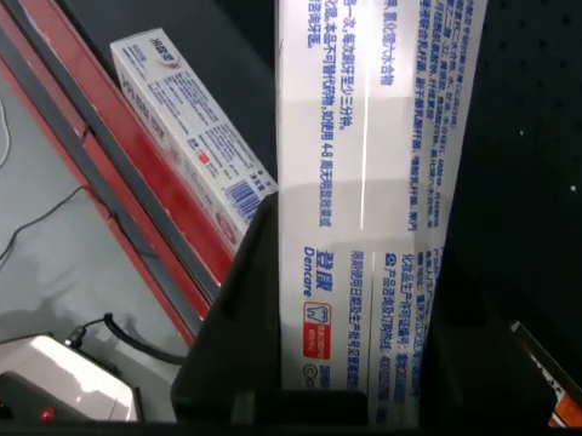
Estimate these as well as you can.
From the camera's point of view, which is nearer: the spot at (86, 337) or the spot at (543, 144)?
spot at (543, 144)

Where along the depth axis is the spot at (144, 336), counting from the camera (centimetres)?
112.0

In terms of distance to the camera, which is greater: the spot at (120, 251) or the spot at (217, 57)?
spot at (120, 251)

How far is the spot at (180, 333) from where the picture was taken (centimetres)?
111.4

